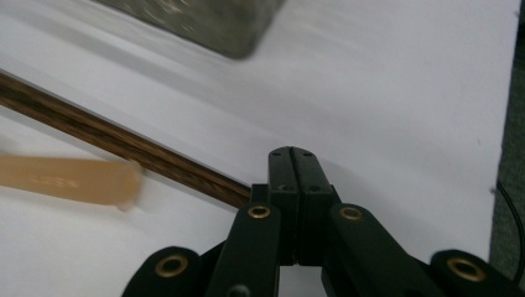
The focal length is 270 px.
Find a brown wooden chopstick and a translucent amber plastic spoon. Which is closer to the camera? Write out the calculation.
Brown wooden chopstick: at (30, 102), depth ~ 13.4 cm
Translucent amber plastic spoon: at (86, 181), depth ~ 11.2 cm
Comparison: 11.2 < 13.4
Answer: translucent amber plastic spoon
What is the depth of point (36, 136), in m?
0.13
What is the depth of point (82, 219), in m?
0.11
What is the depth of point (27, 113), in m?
0.13
